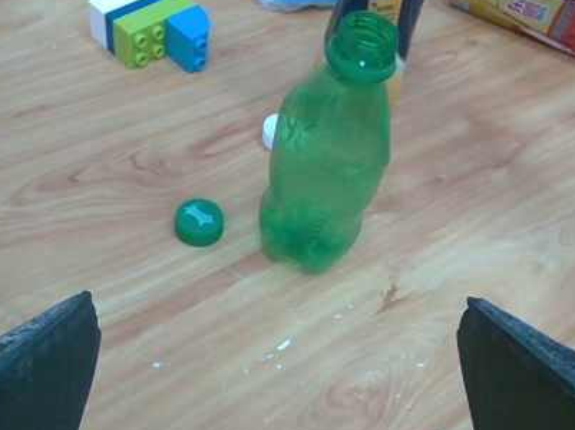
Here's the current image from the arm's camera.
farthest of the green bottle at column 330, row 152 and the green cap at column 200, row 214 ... green cap
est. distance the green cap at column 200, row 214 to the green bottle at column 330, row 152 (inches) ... 4.4
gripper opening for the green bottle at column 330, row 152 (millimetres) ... 57
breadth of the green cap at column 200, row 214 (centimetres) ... 3.0
